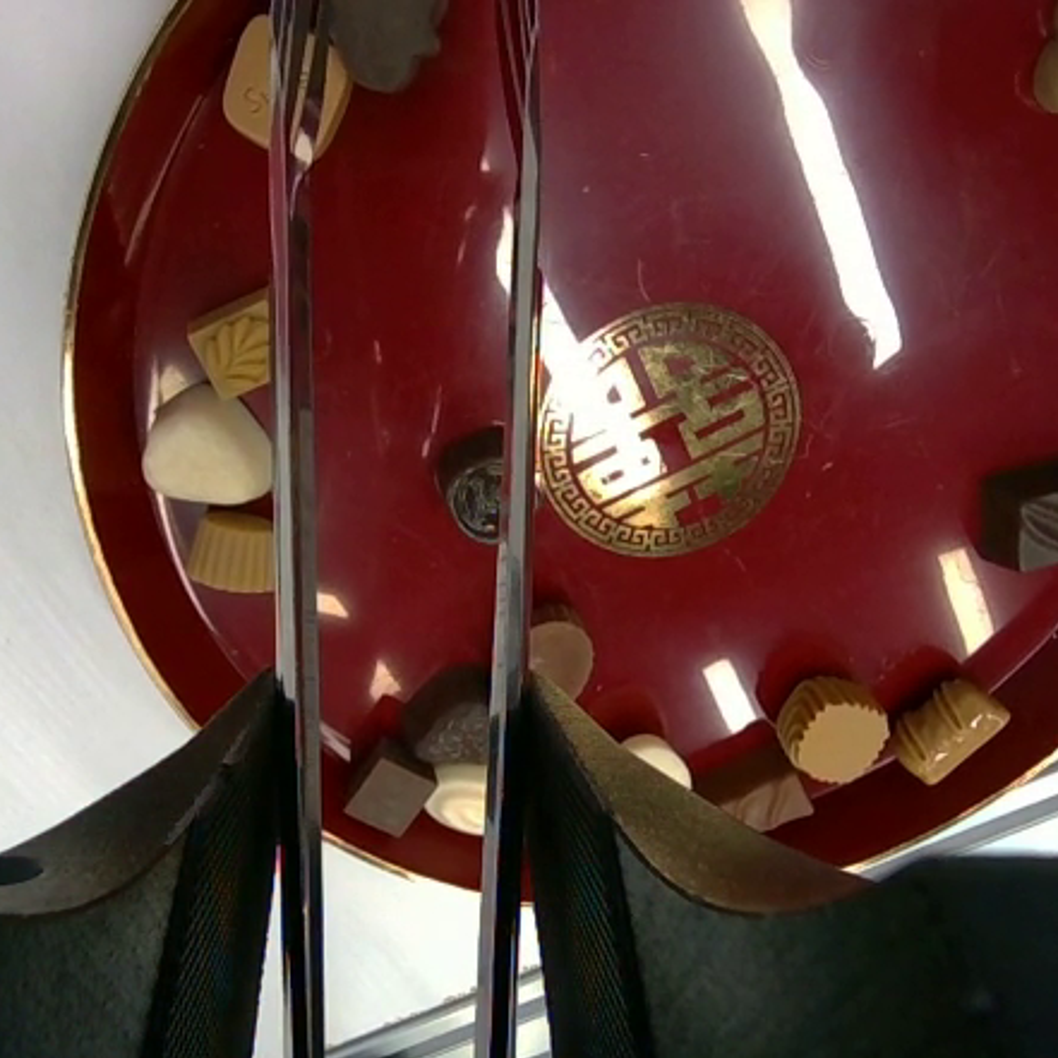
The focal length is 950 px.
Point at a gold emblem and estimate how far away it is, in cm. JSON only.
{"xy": [668, 442], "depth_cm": 25.1}
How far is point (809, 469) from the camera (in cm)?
25.5
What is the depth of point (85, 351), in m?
0.218
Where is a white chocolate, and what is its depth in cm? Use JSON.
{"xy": [209, 449], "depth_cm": 23.4}
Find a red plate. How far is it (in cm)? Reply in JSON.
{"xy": [843, 178], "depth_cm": 22.2}
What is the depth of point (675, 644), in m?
0.280
